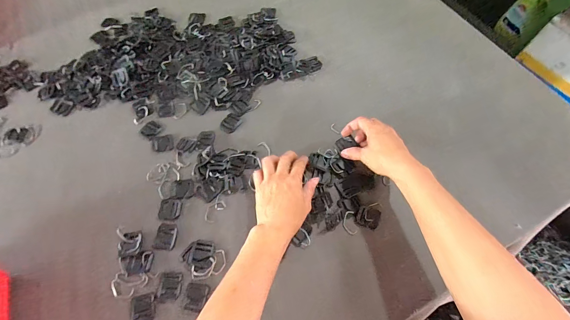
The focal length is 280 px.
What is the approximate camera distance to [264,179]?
0.401m

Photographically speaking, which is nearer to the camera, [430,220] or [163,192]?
[430,220]

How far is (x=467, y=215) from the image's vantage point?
0.311 metres

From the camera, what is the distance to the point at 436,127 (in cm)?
50.3

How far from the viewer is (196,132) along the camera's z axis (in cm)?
48.3

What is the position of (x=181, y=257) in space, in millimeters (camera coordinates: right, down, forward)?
(-145, 137, 387)

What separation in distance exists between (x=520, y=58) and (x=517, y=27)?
17.4 cm

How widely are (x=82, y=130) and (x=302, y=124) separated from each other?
0.386 m

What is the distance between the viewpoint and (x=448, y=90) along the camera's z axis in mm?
521

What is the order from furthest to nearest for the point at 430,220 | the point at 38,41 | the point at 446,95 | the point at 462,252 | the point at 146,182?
the point at 38,41
the point at 446,95
the point at 146,182
the point at 430,220
the point at 462,252

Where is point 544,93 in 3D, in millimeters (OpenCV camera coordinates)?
(451, -115, 480)

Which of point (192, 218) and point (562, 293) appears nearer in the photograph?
point (192, 218)

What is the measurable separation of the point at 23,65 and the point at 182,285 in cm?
56.3

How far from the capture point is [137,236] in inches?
15.74

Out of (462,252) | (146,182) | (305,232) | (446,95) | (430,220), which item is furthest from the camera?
(446,95)

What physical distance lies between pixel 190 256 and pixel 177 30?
468mm

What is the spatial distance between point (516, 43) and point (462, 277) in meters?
1.565

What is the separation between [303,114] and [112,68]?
377 millimetres

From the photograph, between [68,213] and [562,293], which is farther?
[562,293]

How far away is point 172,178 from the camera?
0.445 m

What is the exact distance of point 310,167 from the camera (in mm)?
452

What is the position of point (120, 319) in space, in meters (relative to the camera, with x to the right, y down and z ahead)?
(-0.214, 0.207, 0.359)

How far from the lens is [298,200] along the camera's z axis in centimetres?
37.3
